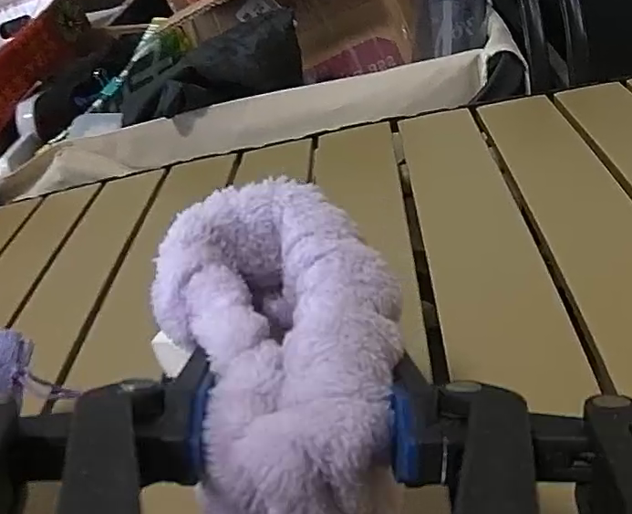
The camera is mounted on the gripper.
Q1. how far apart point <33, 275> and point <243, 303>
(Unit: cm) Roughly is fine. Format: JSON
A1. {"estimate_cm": 34}

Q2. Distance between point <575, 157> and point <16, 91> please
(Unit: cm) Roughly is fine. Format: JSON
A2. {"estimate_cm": 59}

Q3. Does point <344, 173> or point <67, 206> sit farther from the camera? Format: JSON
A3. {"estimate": "point <67, 206>"}

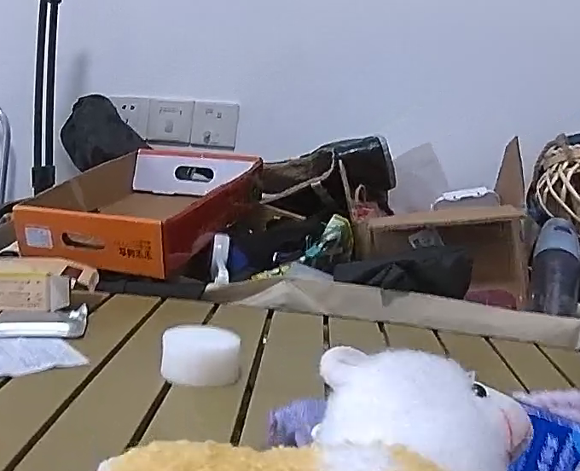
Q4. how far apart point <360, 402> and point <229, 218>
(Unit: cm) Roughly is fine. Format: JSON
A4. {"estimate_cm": 75}

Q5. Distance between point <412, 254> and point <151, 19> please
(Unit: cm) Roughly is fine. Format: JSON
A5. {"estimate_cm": 76}

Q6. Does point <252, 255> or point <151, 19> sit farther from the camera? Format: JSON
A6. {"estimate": "point <151, 19>"}

